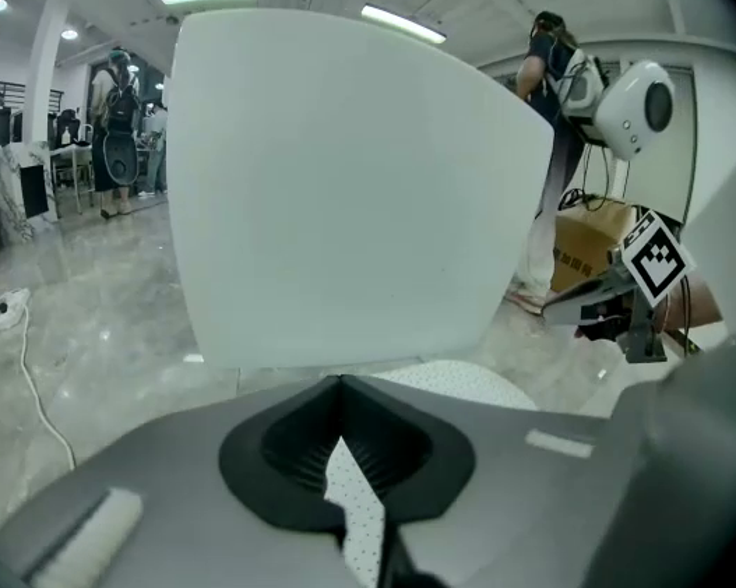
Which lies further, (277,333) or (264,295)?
(277,333)

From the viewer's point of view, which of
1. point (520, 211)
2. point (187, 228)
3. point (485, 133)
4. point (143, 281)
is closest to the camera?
point (187, 228)

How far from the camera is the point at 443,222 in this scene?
34.4 cm

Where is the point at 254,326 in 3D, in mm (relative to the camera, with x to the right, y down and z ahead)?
(-195, 60, 334)

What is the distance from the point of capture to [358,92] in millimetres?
200

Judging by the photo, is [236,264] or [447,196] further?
[447,196]

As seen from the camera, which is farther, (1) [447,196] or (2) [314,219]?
(1) [447,196]

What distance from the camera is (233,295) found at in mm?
293

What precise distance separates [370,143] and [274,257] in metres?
0.212

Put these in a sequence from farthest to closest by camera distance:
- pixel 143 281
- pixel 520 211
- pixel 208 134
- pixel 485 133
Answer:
pixel 143 281 > pixel 520 211 > pixel 485 133 > pixel 208 134

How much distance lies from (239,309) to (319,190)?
229mm

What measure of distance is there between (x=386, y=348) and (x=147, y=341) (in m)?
0.557

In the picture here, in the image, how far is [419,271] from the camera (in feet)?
1.254

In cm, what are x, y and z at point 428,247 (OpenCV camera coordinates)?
(10.6, -7.9, 36.1)

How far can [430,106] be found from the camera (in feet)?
0.768

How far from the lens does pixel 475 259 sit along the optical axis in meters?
0.413

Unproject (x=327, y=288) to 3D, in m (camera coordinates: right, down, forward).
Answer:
(-0.066, -0.009, 0.340)

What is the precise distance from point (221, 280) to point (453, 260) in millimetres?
408

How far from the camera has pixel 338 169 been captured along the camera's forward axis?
9.76 inches

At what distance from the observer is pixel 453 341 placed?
0.536 meters

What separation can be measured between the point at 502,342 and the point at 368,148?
0.658 metres

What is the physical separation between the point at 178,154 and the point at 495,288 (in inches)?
25.74

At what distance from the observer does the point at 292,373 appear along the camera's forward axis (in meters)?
0.402
